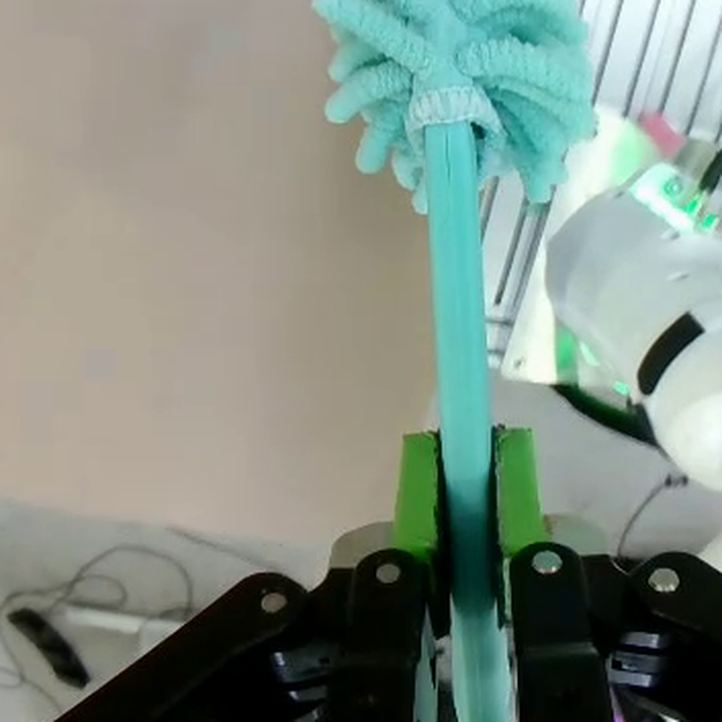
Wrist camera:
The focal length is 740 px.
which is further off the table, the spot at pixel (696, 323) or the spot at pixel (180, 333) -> The spot at pixel (696, 323)
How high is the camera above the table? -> 39.5 centimeters
